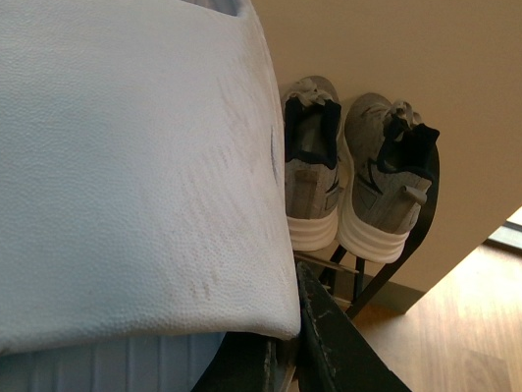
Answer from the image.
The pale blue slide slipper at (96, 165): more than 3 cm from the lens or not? yes
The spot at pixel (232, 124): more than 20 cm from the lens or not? no
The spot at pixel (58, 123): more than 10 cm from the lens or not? no
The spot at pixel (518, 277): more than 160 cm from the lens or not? no
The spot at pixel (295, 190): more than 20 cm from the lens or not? yes
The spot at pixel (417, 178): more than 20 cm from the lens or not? yes
